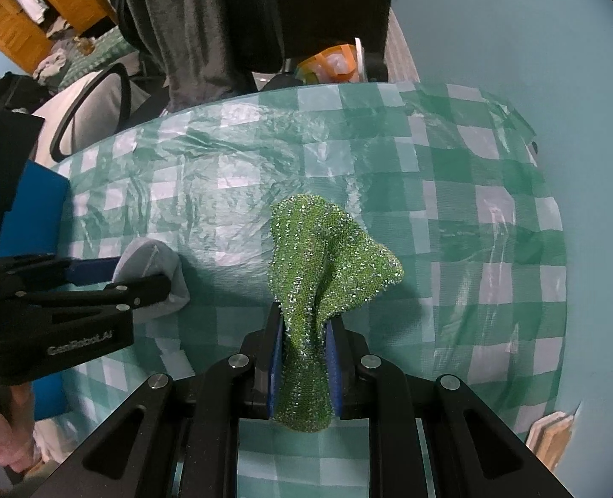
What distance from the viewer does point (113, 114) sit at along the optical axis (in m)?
0.802

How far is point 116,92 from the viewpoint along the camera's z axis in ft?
2.568

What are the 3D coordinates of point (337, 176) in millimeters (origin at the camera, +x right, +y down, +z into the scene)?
(22, -51, 181)

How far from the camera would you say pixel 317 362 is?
108 mm

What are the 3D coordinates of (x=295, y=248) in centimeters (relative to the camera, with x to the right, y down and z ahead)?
(-0.5, 0.0, 11.9)

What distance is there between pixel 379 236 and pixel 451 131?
110 mm

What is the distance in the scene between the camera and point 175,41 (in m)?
0.346

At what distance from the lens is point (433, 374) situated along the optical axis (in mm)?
148

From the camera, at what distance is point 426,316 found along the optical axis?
6.17 inches

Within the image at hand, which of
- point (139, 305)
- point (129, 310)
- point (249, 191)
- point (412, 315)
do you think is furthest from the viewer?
point (249, 191)

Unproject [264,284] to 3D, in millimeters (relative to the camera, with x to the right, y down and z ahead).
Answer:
(-28, 24, 175)

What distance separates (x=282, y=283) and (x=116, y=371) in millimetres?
204

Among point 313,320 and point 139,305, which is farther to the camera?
point 139,305

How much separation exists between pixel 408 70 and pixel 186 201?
0.690 metres

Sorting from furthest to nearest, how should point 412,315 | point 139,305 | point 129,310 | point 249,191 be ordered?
1. point 249,191
2. point 412,315
3. point 139,305
4. point 129,310

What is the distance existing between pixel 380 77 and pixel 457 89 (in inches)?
31.01

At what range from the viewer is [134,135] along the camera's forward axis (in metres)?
0.217

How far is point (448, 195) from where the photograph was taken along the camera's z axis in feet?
0.549

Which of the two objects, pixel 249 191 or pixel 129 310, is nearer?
pixel 129 310

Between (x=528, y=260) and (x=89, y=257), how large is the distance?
0.395m

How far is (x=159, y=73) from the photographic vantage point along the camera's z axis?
1.104m

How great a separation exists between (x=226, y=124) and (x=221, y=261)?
0.119 m

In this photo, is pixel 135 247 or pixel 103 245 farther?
pixel 103 245
